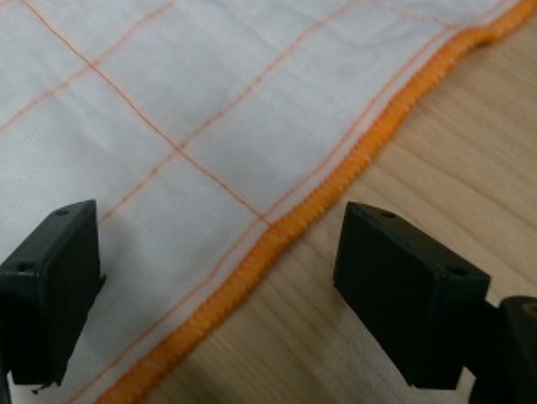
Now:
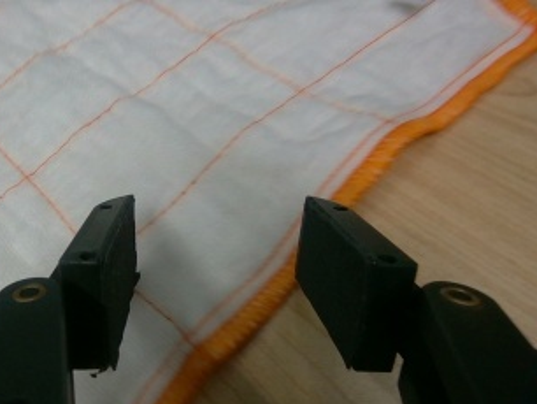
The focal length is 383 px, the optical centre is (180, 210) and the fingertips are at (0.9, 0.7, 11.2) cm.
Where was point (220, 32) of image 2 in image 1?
out of view
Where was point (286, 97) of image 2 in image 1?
[348, 1]
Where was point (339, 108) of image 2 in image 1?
[401, 13]
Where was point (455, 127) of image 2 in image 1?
[509, 39]
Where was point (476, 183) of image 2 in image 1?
[524, 93]
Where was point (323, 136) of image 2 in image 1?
[386, 39]
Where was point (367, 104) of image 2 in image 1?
[429, 10]
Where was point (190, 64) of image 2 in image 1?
out of view
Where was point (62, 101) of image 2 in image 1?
out of view
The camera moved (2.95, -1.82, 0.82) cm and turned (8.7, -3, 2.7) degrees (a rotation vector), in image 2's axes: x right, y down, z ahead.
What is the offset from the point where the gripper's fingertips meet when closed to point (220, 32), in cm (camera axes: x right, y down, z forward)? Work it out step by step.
Match in image 1: out of view, so can't triangulate
Estimated depth ≈ 16.9 cm
Right of the camera = (x - centre x) · depth / focal length = (220 - 180) · 16.9 / 383 = 1.8 cm
Down from the camera = (y - centre y) · depth / focal length = (32 - 210) · 16.9 / 383 = -7.9 cm
Offset = (right, down, depth) - fingertips = (1.8, -7.9, 16.9) - (0.9, 0.7, 11.2) = (0.9, -8.6, 5.7) cm
Between the fingers? no
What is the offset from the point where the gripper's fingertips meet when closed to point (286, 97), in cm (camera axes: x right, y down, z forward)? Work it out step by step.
Match in image 1: (348, 1)
Lens distortion: small
Without the rotation = (348, 1) rotated by (-8.7, 3, -2.7) degrees = (352, 60)
Shift in x = 352 - 286 = 66 px
Pixels from centre = 352 - 180 = 172 px
Depth = (focal length · move right - pixels from centre · move ahead) / shift = (383 · 2.95 - 172 · 0.82) / 66 = (1129.85 - 141.04) / 66 = 988.81 / 66 = 15.0 cm
Right of the camera = (x - centre x) · depth / focal length = (286 - 180) · 15.0 / 383 = 4.2 cm
Down from the camera = (y - centre y) · depth / focal length = (97 - 210) · 15.0 / 383 = -4.4 cm
Offset = (right, down, depth) - fingertips = (4.2, -4.4, 15.0) - (0.9, 0.7, 11.2) = (3.3, -5.1, 3.8) cm
Between the fingers? no
